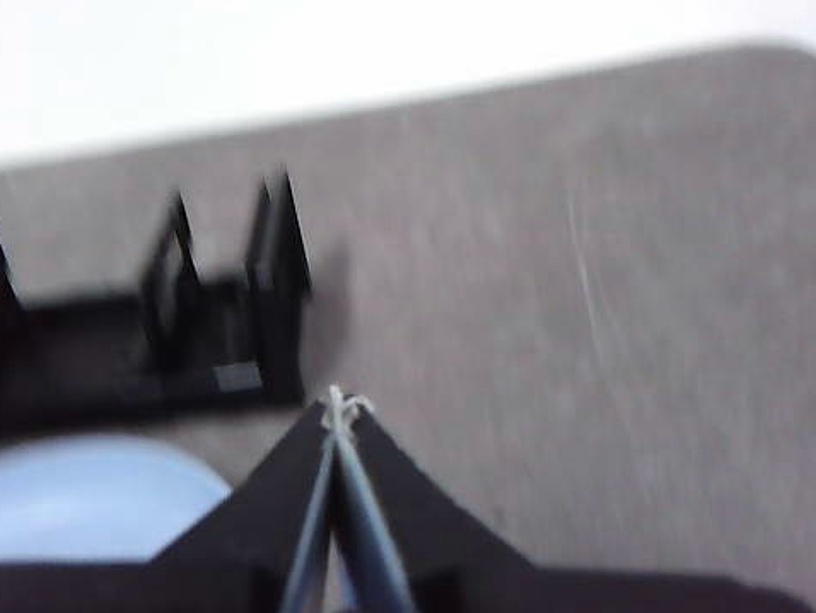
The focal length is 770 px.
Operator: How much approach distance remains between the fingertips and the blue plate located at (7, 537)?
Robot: 15.8 cm
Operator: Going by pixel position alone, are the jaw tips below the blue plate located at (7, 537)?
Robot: no
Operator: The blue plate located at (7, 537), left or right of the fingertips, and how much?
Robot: left 14.6 cm
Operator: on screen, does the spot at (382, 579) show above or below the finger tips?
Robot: below
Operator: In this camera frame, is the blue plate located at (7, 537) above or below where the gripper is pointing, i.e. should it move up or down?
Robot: down
